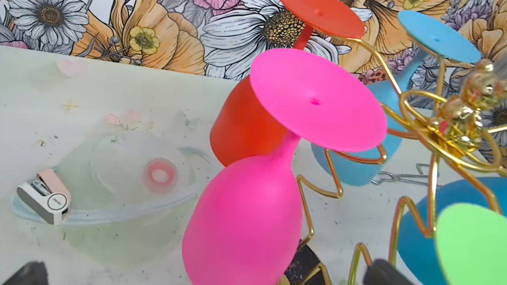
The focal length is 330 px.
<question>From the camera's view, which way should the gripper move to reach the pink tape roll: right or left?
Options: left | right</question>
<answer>left</answer>
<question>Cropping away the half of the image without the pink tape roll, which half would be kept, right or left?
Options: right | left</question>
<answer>left</answer>
